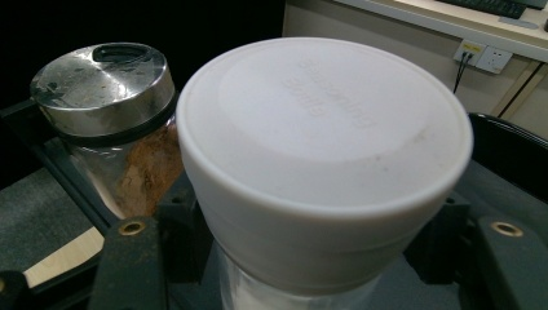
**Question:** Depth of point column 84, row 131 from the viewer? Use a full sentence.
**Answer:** The distance from the camera to point column 84, row 131 is 13.1 centimetres.

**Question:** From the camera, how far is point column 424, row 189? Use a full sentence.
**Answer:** Seen from the camera, point column 424, row 189 lies at a depth of 4.5 centimetres.

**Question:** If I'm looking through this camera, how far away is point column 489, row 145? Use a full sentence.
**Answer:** Point column 489, row 145 has a depth from the camera of 69.7 centimetres.

